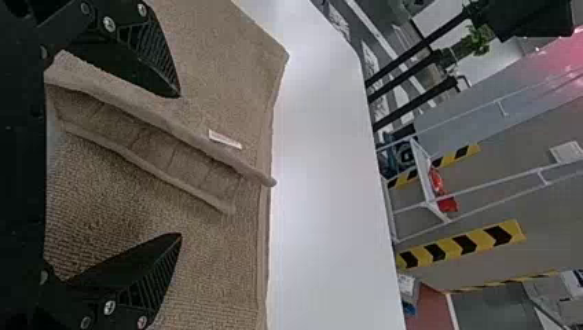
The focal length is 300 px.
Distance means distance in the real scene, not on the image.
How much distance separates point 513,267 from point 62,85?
254.3cm

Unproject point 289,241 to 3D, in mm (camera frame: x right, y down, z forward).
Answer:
(-6, 75, 289)

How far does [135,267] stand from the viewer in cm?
14.7

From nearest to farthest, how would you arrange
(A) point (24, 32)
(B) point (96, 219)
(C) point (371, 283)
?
1. (A) point (24, 32)
2. (B) point (96, 219)
3. (C) point (371, 283)

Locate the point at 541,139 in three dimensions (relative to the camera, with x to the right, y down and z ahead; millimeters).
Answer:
(1490, -147, 1797)

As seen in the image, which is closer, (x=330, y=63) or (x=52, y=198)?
(x=52, y=198)

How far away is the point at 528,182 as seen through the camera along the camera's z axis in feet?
5.678

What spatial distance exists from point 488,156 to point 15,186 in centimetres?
233.9

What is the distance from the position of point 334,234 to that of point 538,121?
2.139 metres

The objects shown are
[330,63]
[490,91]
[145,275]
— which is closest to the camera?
[145,275]

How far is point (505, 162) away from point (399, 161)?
2.566 ft

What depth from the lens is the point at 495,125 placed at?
2039 mm

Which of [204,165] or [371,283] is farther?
[371,283]

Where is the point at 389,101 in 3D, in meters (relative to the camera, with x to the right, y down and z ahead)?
(1.222, -0.816, 3.880)

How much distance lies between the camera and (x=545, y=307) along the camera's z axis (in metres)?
5.228

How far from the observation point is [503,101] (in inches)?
78.86

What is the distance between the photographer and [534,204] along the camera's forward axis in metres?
1.651

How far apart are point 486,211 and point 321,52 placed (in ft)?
5.702

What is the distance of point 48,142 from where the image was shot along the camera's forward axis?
0.175 meters

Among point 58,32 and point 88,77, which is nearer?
point 58,32

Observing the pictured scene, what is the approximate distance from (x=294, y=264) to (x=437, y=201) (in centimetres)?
181.6

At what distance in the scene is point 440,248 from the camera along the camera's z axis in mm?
1919

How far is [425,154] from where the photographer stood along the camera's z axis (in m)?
2.081
